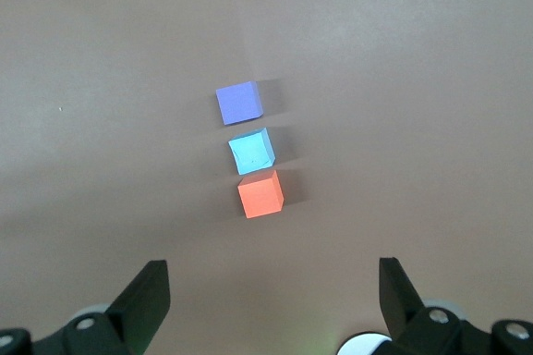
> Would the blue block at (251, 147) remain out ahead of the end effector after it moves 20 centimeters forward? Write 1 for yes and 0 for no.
1
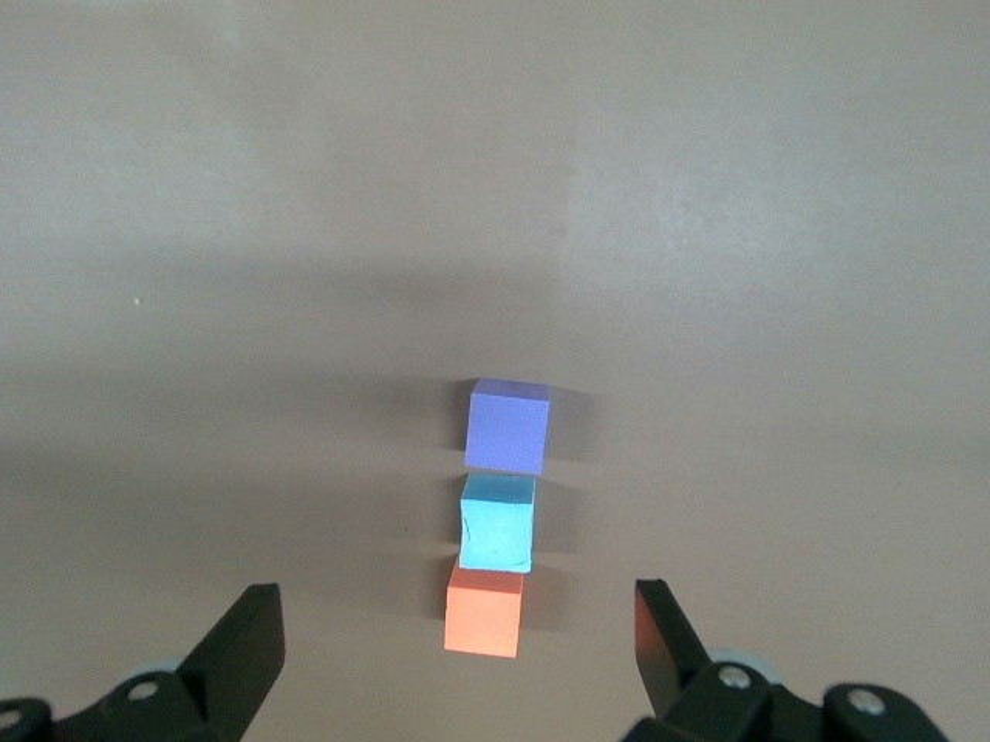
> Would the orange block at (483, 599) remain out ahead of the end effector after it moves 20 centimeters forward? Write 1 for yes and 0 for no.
1
